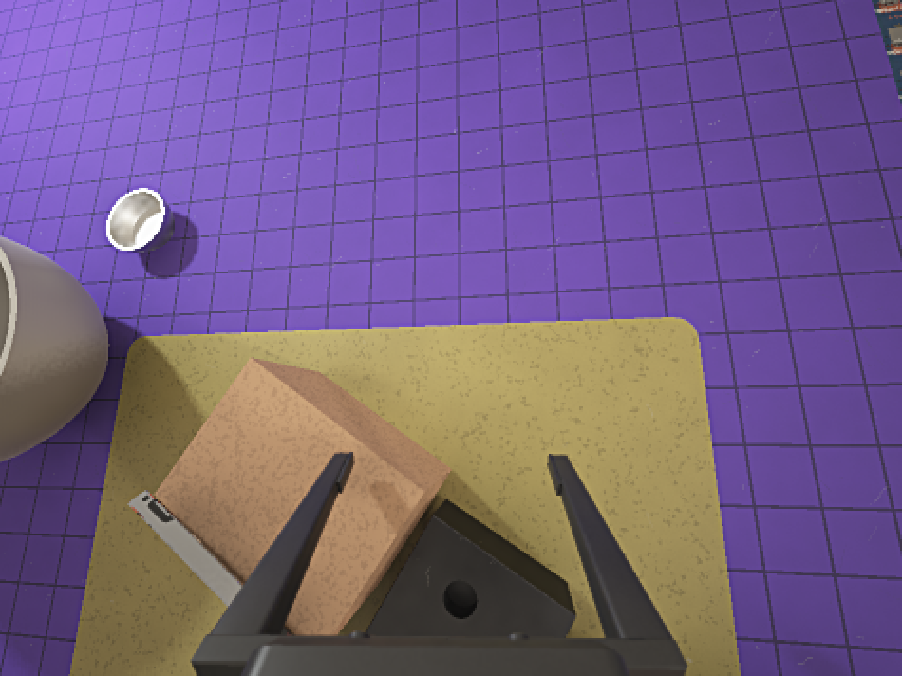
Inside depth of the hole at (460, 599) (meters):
0.01
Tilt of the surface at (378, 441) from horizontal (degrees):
90
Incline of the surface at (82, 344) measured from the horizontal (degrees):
70
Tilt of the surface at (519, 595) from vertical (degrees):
90
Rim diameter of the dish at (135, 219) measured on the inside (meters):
0.05
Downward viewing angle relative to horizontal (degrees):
74
